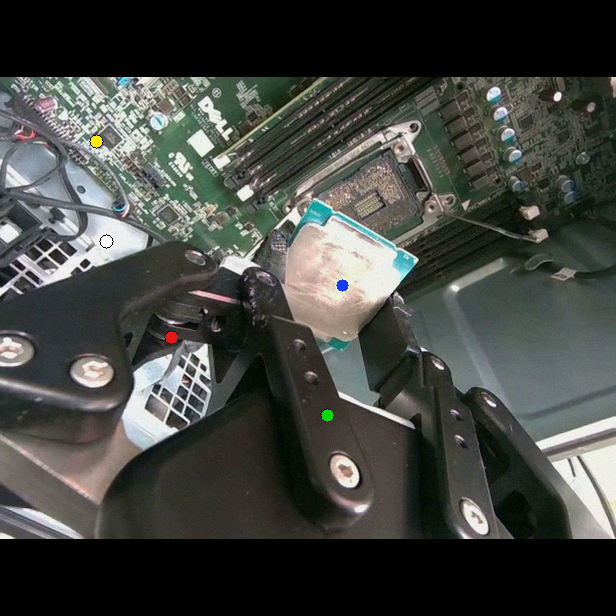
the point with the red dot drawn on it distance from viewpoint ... 9.9 cm
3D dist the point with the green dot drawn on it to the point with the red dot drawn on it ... 4.9 cm
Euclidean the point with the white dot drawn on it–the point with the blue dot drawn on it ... 23.6 cm
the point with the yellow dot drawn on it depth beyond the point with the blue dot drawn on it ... 10.1 cm
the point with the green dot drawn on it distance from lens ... 7.2 cm
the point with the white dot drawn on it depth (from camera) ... 29.9 cm
